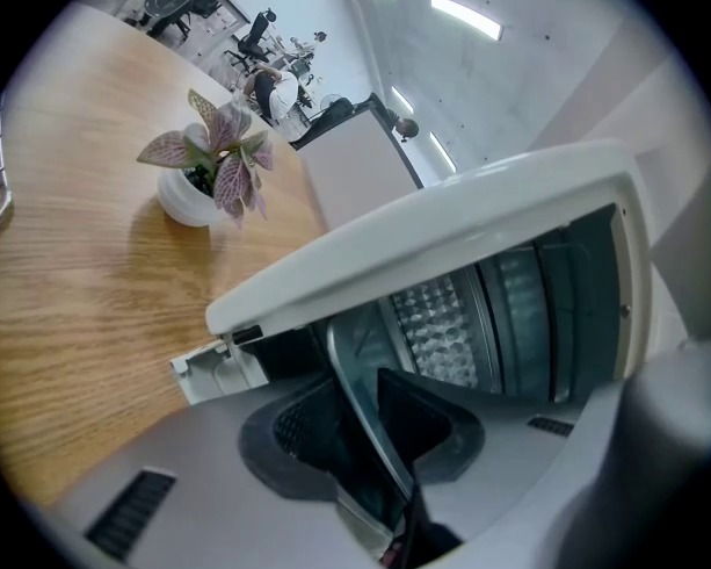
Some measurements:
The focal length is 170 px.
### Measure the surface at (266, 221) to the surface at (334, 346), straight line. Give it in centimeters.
18.9

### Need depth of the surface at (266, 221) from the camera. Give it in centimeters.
20.2

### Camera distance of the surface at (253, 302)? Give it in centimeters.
6.9

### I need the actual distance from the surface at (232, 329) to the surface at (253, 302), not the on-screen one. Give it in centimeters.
2.6

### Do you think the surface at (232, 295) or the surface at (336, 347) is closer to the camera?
surface at (232, 295)

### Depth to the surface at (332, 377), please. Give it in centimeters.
9.0

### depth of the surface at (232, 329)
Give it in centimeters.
7.7

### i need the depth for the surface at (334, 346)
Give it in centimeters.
9.3

